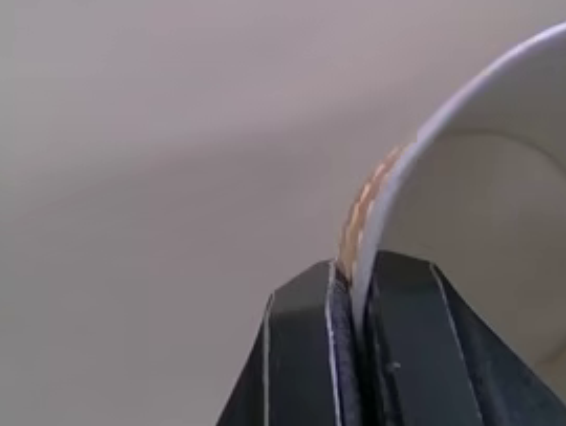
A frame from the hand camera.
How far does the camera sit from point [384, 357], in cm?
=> 7.1
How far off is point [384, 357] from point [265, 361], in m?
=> 0.011
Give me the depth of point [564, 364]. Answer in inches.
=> 5.9
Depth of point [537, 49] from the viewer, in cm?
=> 8.2
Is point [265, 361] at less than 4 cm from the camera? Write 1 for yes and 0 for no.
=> 0
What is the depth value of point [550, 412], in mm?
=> 67
